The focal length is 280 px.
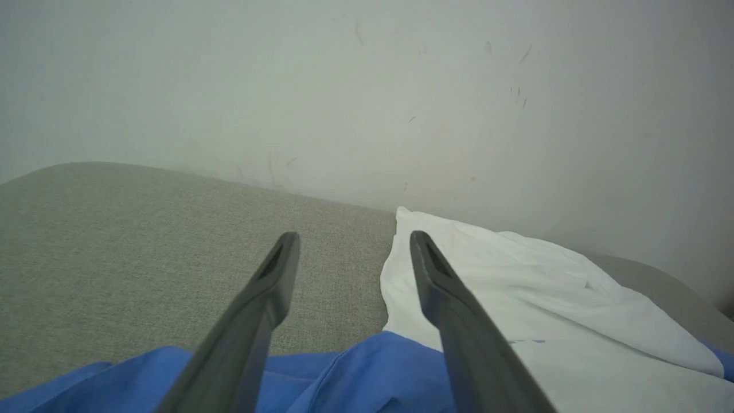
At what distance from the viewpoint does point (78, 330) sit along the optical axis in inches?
7.16

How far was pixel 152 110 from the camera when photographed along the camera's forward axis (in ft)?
1.622

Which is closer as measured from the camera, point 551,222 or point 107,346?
point 107,346

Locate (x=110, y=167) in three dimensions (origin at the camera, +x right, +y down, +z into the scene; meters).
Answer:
(-0.370, -0.048, 0.405)

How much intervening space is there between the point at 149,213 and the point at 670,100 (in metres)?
0.816

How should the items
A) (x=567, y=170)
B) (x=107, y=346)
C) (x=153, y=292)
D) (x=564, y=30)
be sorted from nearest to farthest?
(x=107, y=346)
(x=153, y=292)
(x=564, y=30)
(x=567, y=170)

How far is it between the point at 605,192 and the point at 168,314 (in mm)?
737

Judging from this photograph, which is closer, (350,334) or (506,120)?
(350,334)

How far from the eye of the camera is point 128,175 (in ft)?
1.260

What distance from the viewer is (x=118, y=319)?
194 millimetres

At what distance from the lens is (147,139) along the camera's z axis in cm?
52.3

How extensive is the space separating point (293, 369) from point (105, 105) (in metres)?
0.589

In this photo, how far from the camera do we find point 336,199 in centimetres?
57.9

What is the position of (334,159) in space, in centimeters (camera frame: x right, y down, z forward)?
(-5.4, -7.8, 53.5)

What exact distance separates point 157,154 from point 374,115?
1.383ft

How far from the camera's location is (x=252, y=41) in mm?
436

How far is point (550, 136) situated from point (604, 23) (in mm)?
184

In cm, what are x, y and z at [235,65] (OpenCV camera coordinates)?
(-20.5, -21.9, 45.4)

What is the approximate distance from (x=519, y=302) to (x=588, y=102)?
405mm

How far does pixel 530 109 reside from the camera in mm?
479

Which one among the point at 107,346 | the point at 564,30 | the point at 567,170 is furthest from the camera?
the point at 567,170

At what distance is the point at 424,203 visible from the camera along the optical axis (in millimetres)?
580

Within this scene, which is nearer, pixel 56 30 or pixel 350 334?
pixel 350 334
